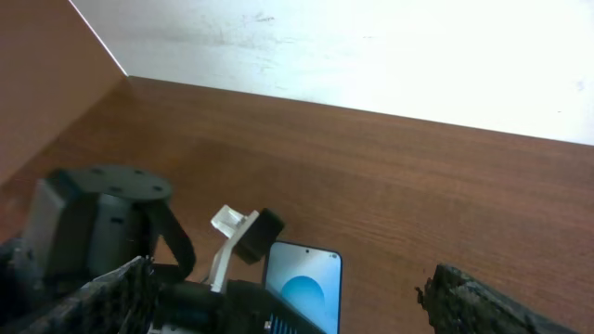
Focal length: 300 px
The estimated depth of pixel x=265, y=188 from the camera is 51 centimeters.
Depth comparison of pixel x=494, y=26 and pixel x=243, y=195: the farther is pixel x=243, y=195.
The estimated distance from pixel x=246, y=211 to pixel x=457, y=177 is 33 centimeters.
Of the two, pixel x=112, y=257 and pixel x=352, y=78, the farther is pixel x=352, y=78.
Pixel x=243, y=195 lies at a distance from pixel x=494, y=26 of about 42 centimeters.
The distance from the camera to pixel x=457, y=177 is 45 centimeters.
